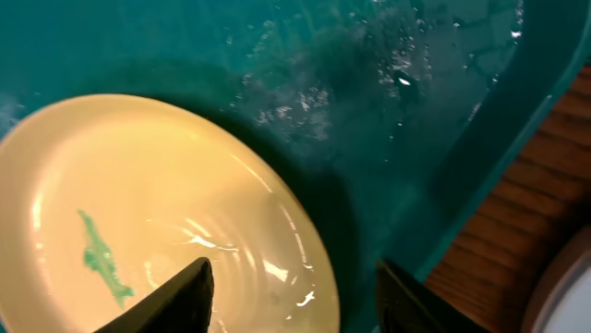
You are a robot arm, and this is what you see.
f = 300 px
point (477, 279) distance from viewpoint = 132 mm
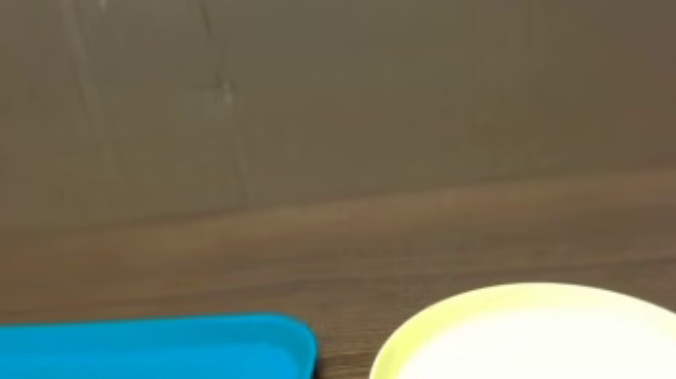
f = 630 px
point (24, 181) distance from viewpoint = 664 mm
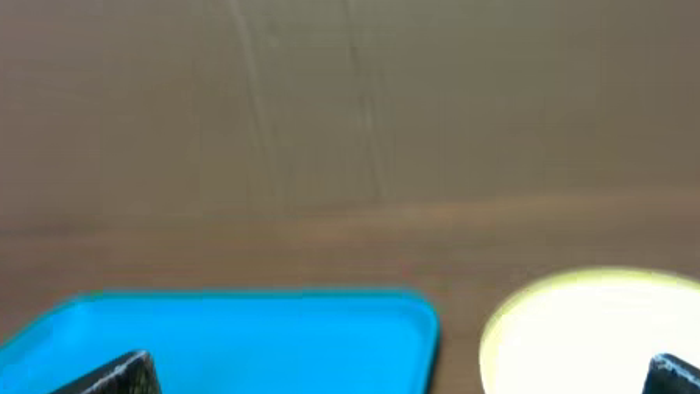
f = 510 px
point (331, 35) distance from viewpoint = 588 mm
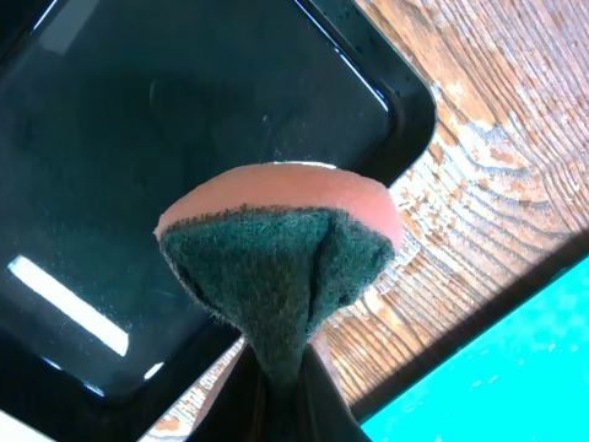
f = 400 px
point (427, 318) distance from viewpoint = 275 mm
